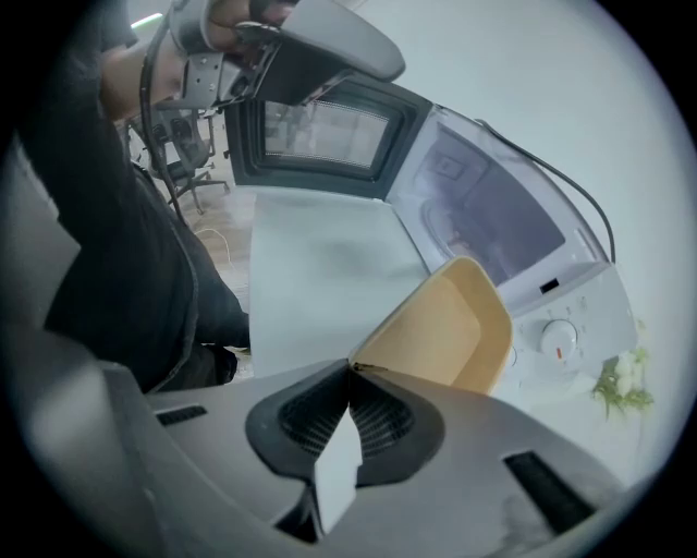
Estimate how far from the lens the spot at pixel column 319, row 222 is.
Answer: Approx. 31.2 centimeters.
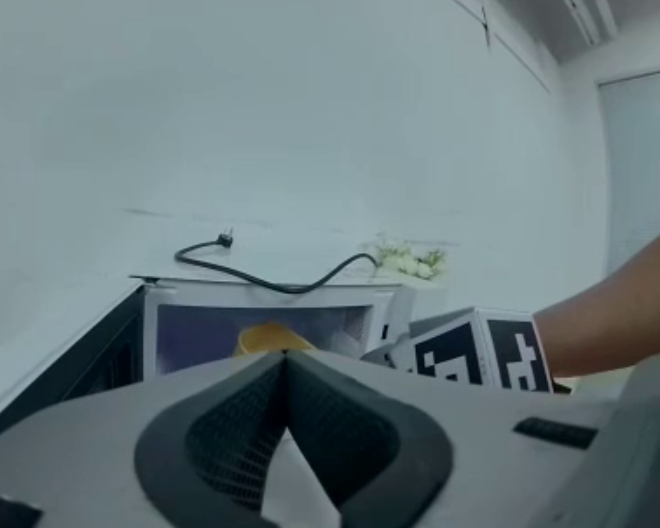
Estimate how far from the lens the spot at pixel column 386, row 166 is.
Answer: Approx. 77.2 centimeters.
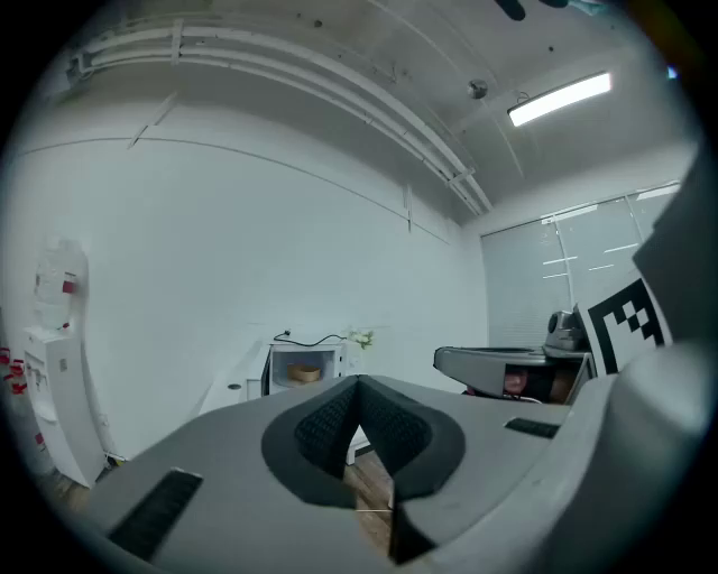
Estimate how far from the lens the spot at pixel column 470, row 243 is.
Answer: Approx. 261.9 centimeters.
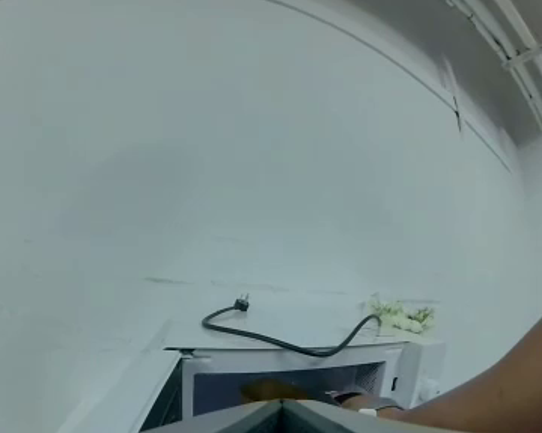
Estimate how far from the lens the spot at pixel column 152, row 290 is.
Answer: Approx. 48.5 centimeters.
